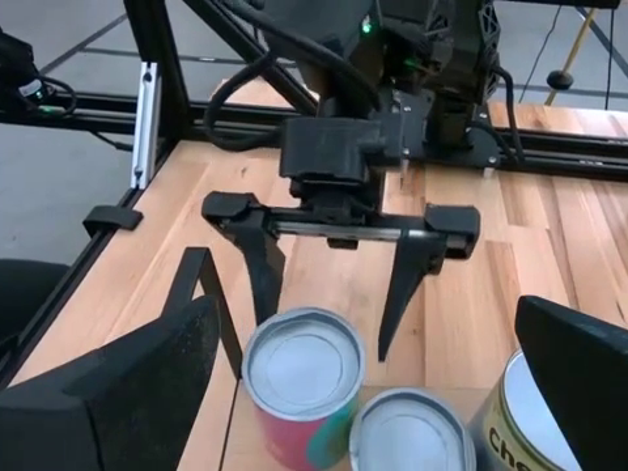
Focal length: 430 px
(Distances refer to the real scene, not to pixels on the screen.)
the spot at (310, 219) distance from the spot at (501, 343)	21 centimetres
the spot at (432, 172) to the spot at (357, 435) straight line	38 centimetres
the spot at (522, 403) depth (from camera)	19 centimetres
the spot at (501, 343) or the spot at (211, 25) nearer camera	The spot at (501, 343)
how much farther the spot at (310, 219) is than the spot at (357, 435)	6 centimetres
the spot at (432, 172) camera range	53 centimetres
the spot at (572, 93) z distance from camera	221 centimetres
